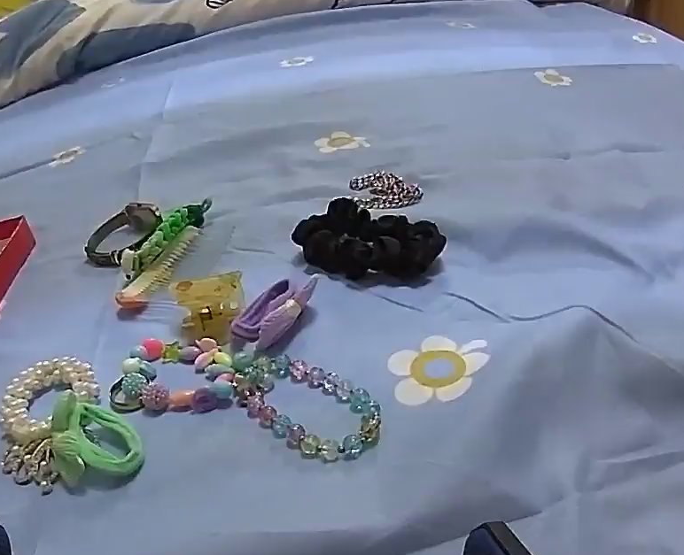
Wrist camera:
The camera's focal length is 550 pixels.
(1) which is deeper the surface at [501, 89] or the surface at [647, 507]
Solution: the surface at [501, 89]
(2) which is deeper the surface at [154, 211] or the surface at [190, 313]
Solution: the surface at [154, 211]
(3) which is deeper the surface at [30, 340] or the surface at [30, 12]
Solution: the surface at [30, 12]
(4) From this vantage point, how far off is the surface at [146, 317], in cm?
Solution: 31.1 cm
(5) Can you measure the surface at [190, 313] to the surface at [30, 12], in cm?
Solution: 98.6 cm
